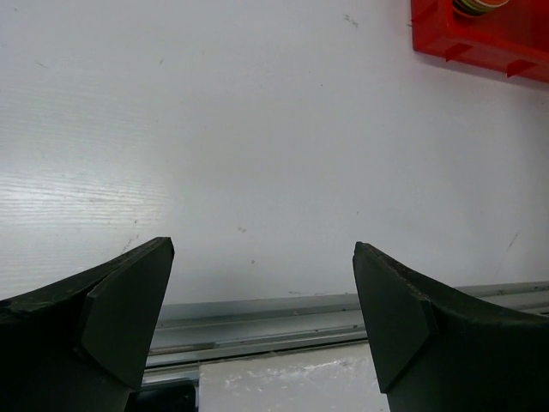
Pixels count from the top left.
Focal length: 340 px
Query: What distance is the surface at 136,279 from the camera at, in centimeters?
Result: 11.3 centimeters
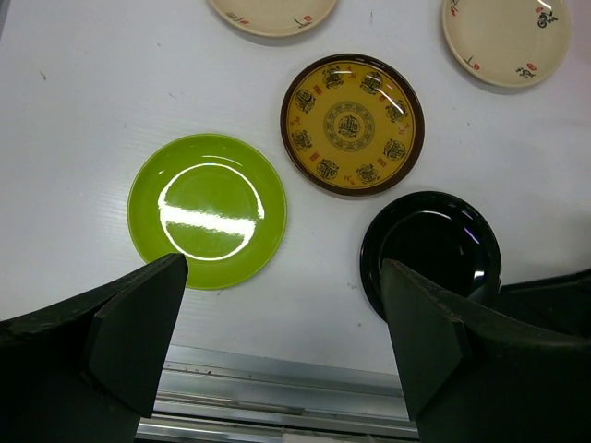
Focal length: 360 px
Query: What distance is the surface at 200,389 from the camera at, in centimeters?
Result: 35.3 centimeters
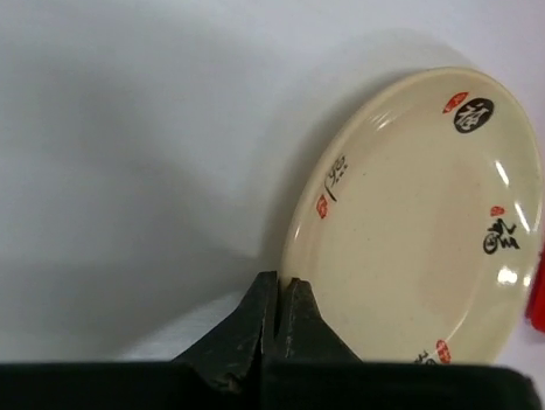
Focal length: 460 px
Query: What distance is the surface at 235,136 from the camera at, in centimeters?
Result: 13.9 centimeters
